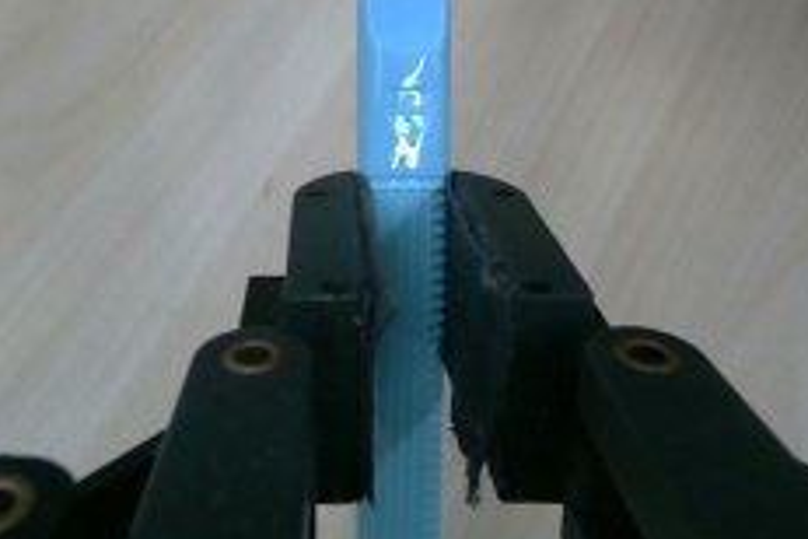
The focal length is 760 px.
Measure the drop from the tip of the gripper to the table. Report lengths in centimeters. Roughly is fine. 7 centimeters.
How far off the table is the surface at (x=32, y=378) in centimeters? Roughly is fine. 0 centimeters.
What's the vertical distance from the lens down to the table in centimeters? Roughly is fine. 18 centimeters.
